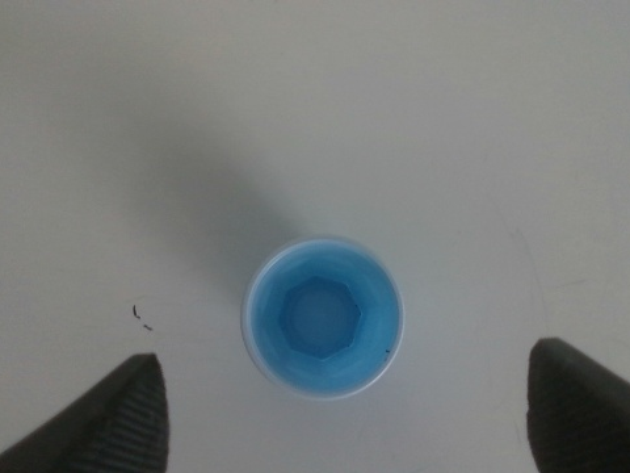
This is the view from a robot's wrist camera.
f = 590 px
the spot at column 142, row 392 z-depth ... 11 cm.
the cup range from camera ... 34 cm.
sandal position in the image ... Can't see any sandal.
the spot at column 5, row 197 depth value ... 35 cm.
